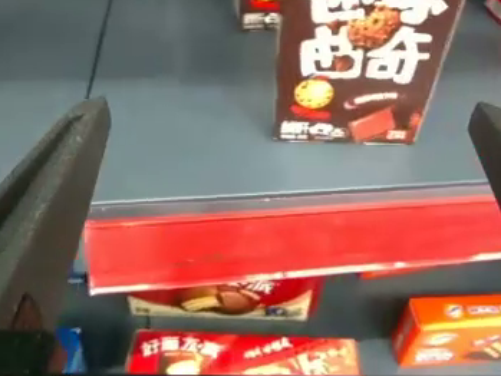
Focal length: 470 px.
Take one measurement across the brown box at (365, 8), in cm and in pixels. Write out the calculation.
Actual size ~ 8.5 cm
Opposite edges: (283, 1), (457, 16)
Size in the image = sqrt((457 - 283)**2 + (16 - 1)**2) = 175 px
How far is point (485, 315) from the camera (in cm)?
52.9
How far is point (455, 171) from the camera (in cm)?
26.8
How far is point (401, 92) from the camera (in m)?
0.26
